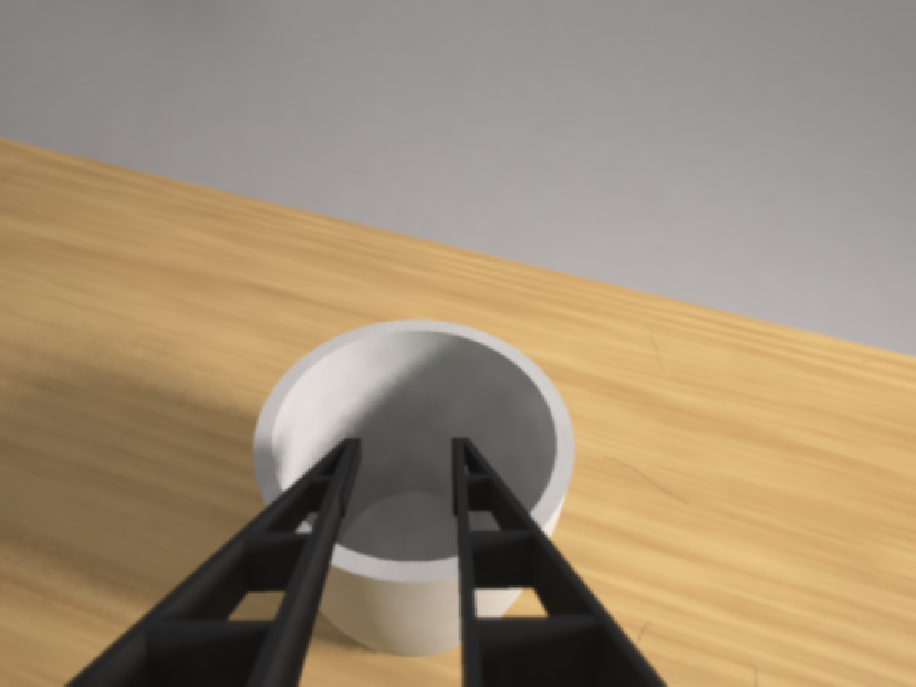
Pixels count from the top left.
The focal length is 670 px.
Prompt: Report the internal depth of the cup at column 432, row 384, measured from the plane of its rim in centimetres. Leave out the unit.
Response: 7.8

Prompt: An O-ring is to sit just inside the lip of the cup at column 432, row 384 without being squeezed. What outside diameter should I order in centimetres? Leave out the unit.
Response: 7.8

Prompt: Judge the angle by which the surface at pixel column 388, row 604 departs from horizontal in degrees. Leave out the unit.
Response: 89

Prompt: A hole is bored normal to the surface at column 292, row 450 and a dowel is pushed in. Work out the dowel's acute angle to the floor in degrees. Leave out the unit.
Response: 2

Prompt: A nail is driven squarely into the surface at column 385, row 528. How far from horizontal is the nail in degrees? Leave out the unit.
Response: 90

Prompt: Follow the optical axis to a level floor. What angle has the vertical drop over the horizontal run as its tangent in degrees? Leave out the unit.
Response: 46

